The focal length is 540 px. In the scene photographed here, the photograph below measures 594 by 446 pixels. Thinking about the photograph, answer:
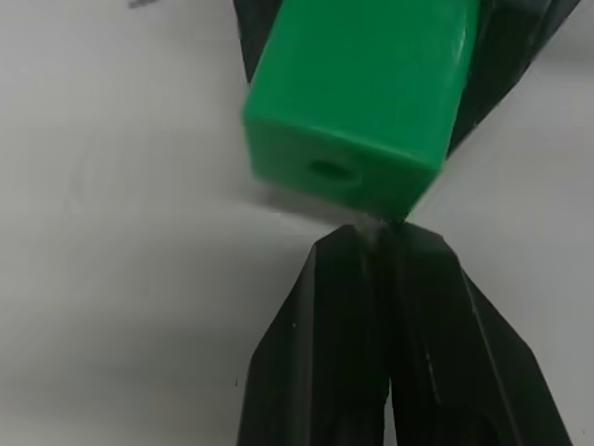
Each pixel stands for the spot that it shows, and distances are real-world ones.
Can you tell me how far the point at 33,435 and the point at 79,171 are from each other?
0.178 ft

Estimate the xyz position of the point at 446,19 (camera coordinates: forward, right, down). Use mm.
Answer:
(75, 22, -30)

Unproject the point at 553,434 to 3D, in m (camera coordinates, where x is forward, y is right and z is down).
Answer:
(0.057, 0.028, 0.023)

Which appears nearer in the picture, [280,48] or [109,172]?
[280,48]

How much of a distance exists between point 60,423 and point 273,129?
73mm

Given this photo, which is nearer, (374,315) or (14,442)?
(374,315)

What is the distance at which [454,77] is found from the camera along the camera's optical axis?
7.3cm

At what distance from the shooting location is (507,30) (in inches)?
3.02

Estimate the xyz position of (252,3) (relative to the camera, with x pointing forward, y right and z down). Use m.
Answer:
(0.086, -0.007, -0.036)

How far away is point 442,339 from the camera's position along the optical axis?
6.4 cm

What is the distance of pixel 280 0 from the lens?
0.278 feet

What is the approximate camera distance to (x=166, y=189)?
117mm

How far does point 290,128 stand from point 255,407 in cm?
3.6

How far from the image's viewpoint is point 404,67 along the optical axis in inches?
2.90

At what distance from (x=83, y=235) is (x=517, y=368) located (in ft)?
0.297

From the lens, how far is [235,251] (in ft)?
0.364

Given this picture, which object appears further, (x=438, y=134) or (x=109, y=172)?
(x=109, y=172)

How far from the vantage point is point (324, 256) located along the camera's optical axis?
82mm

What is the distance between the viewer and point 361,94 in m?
0.073

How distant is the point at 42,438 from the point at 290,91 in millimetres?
82

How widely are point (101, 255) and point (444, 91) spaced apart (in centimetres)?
7.8
